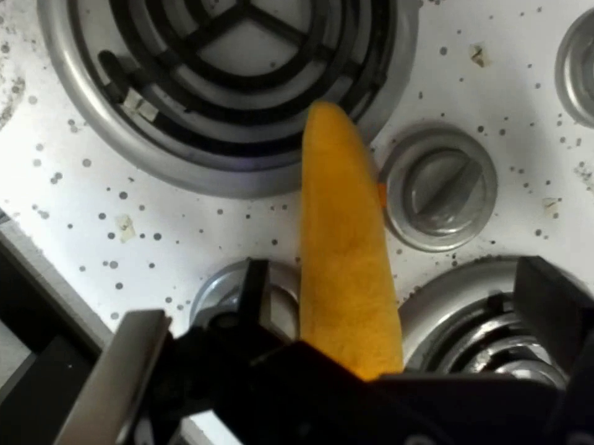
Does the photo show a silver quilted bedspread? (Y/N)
N
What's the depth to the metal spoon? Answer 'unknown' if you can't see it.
unknown
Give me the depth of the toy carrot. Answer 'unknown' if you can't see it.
Roughly 15.1 centimetres
